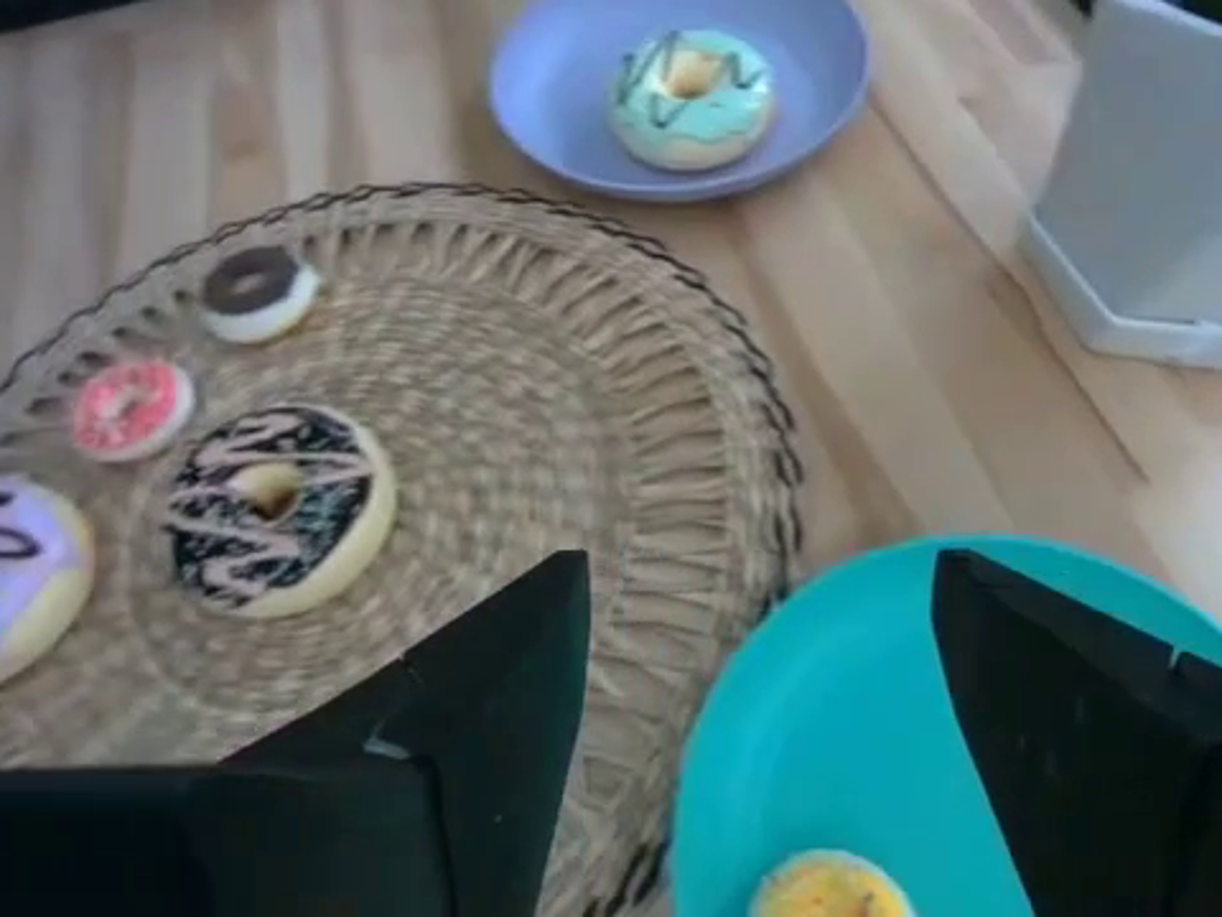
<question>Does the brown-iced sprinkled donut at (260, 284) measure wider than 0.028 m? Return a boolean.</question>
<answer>True</answer>
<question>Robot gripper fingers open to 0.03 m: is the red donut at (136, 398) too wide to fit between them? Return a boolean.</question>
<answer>True</answer>
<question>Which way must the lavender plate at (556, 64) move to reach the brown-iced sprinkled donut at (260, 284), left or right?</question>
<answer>left</answer>
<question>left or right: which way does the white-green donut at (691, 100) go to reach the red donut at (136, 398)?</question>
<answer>left</answer>
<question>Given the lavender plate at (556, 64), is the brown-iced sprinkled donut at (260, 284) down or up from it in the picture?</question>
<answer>down</answer>
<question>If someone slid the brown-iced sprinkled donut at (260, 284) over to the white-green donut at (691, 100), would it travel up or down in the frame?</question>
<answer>up</answer>
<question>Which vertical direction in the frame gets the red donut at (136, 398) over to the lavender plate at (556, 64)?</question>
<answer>up</answer>
